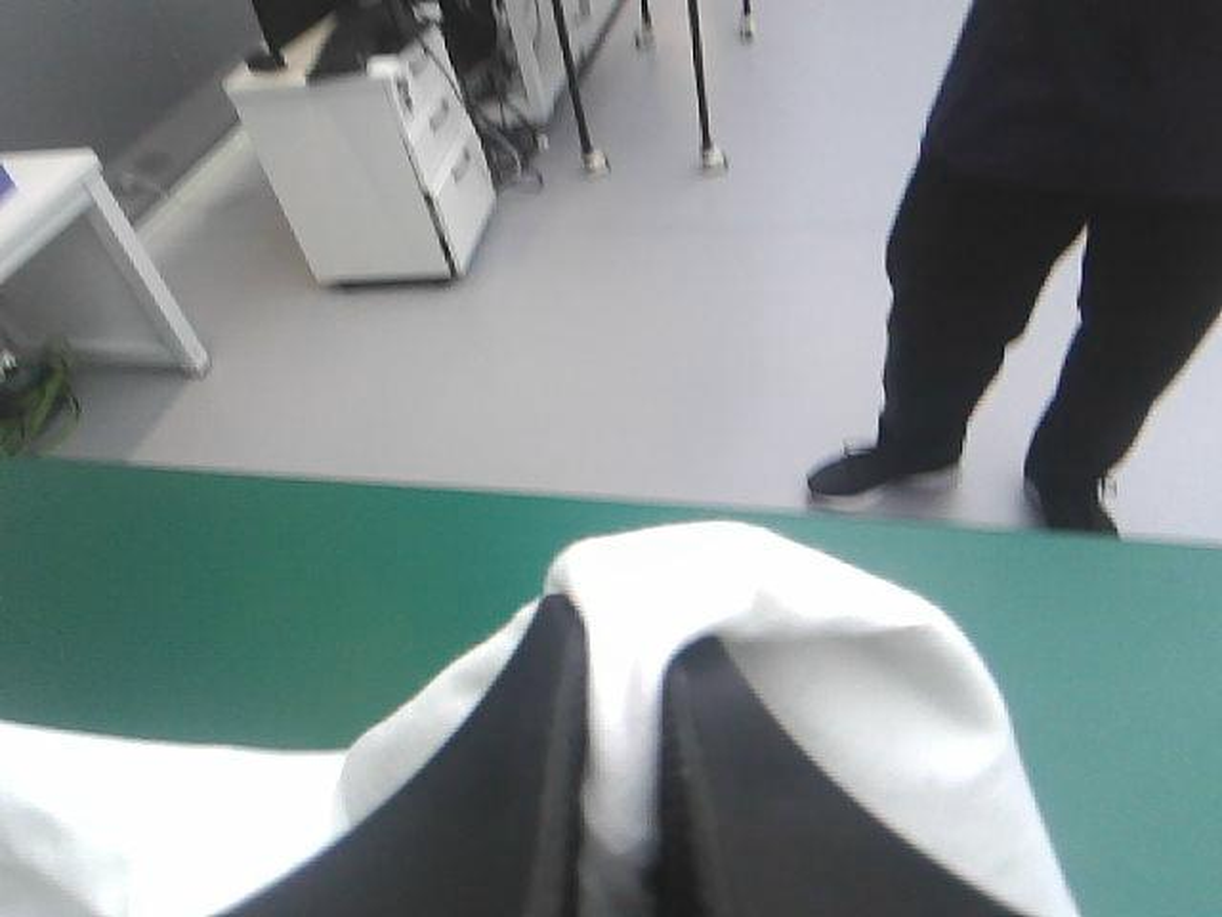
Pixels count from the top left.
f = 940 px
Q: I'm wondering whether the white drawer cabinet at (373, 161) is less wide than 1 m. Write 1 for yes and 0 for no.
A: 1
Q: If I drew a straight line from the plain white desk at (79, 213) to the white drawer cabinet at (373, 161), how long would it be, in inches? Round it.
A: Roughly 25 in
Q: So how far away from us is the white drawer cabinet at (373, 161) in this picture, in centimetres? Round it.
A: Roughly 224 cm
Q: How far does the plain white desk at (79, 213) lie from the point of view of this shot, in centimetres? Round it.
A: Roughly 199 cm
